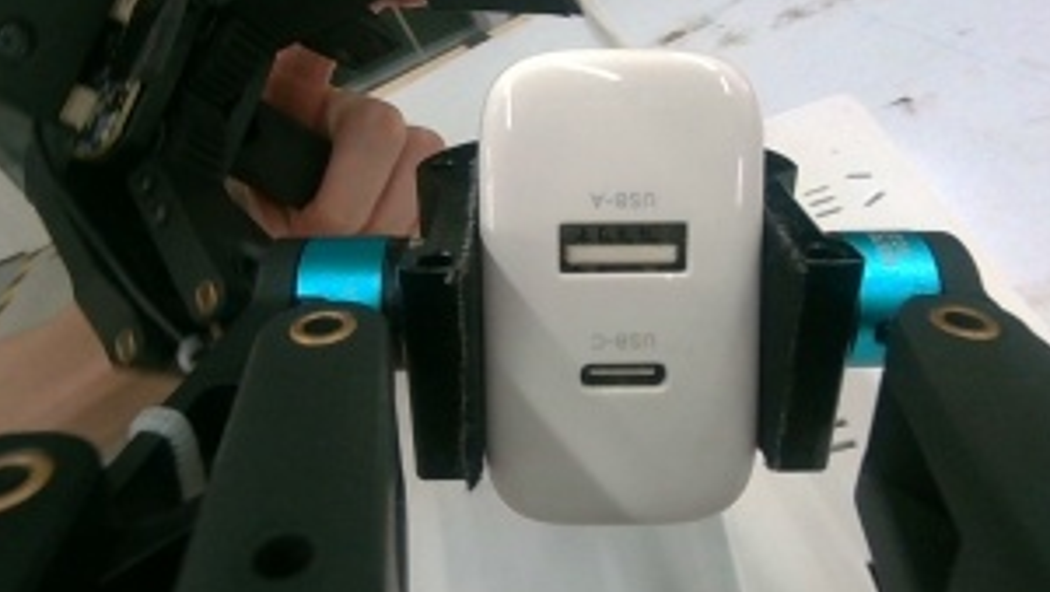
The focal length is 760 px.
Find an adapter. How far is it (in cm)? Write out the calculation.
Position in the image: (617, 166)
Edges: (621, 50), (621, 520)
Apparent size = 520 - 50 = 470 px
Physical size ≈ 5.8 cm
Depth = focal length · physical size / apparent size = 760 · 5.8 / 470 = 9.4 cm
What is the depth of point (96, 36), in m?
0.172
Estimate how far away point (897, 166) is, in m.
0.244
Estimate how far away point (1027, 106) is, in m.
0.288
